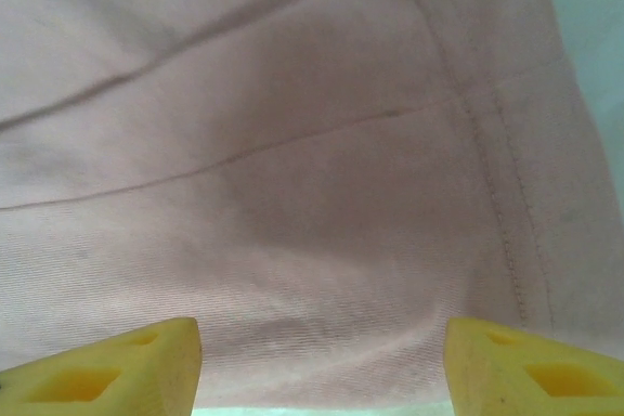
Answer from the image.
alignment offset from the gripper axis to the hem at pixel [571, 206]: 6 cm right, 2 cm up
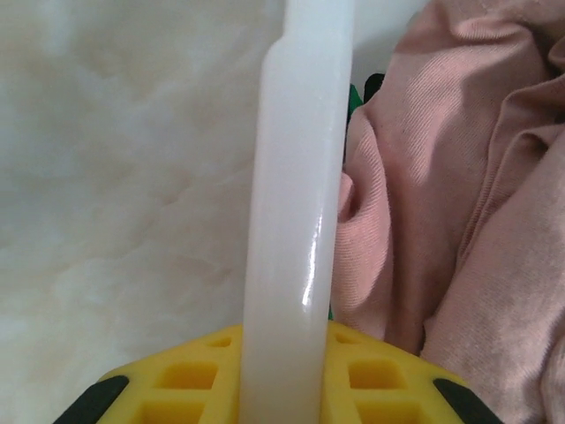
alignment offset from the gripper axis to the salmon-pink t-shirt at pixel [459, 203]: 6 cm right, 2 cm up
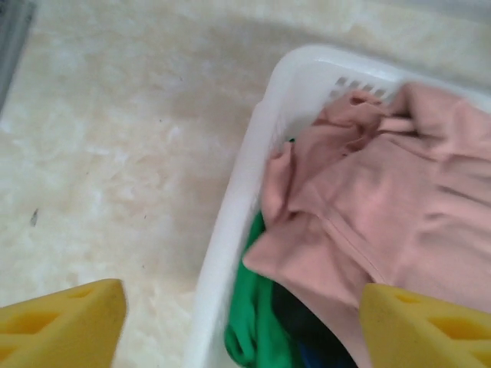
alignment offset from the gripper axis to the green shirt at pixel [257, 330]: 1 cm right, 10 cm down
